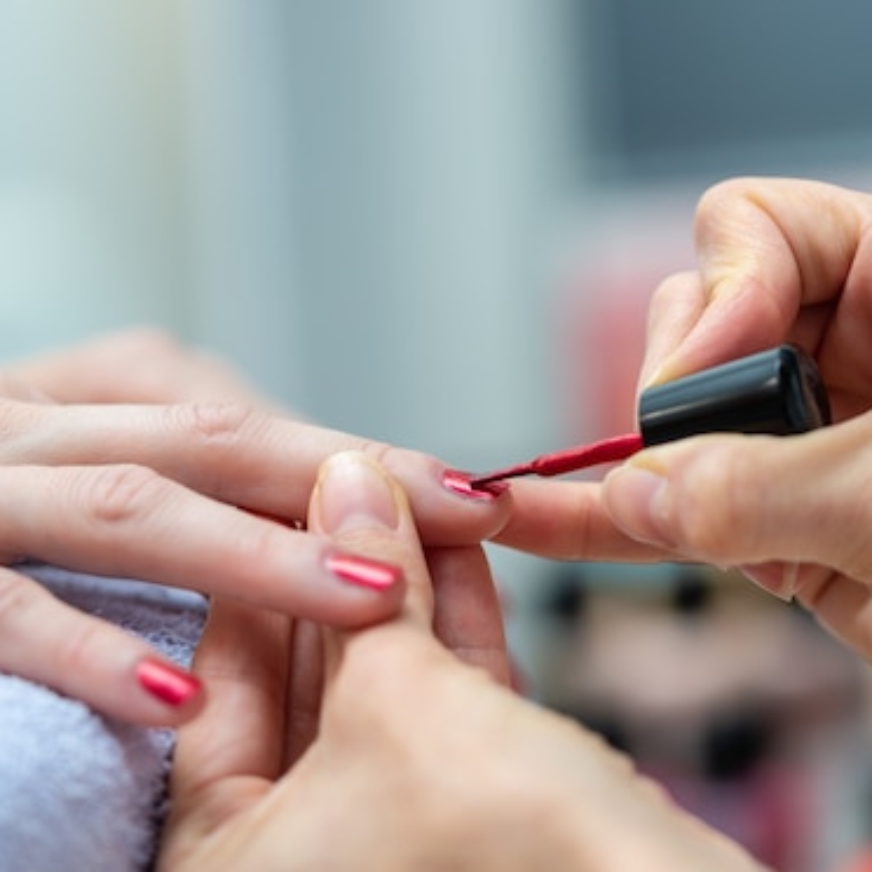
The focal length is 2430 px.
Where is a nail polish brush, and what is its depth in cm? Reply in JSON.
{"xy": [704, 411], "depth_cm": 39.2}
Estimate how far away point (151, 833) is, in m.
0.369
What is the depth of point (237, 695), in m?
0.387
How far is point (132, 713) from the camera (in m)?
0.370
